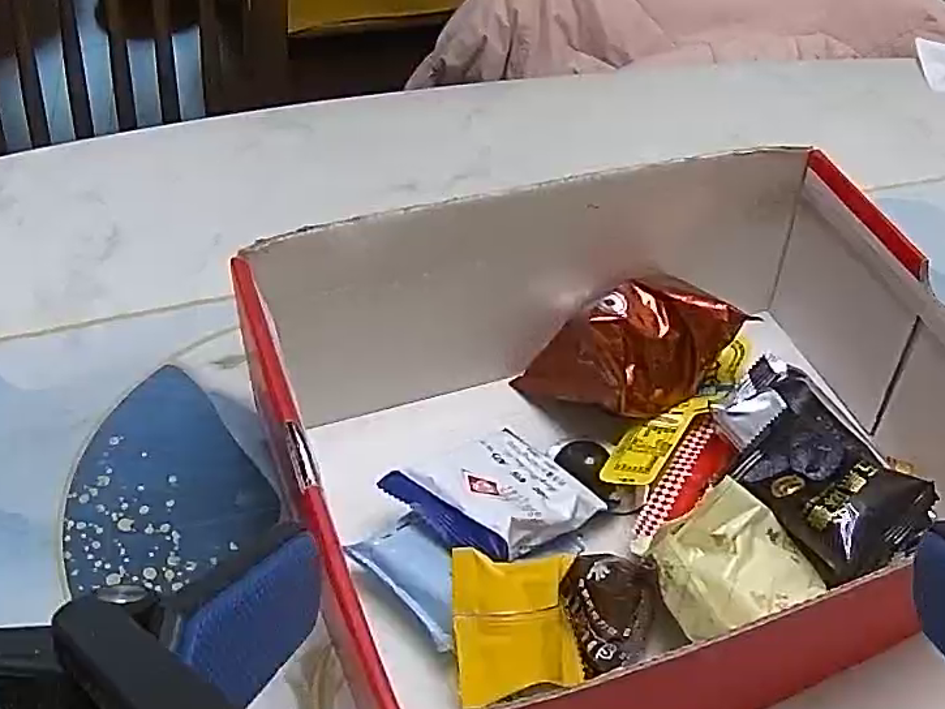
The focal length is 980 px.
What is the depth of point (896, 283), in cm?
43.3
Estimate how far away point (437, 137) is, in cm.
63.6
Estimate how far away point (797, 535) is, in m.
0.35
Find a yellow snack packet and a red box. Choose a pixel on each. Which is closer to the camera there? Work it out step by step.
Yellow snack packet: at (516, 640), depth ≈ 32.9 cm
Red box: at (386, 329), depth ≈ 42.1 cm
Comparison: 32.9 < 42.1
Closer to the camera: yellow snack packet
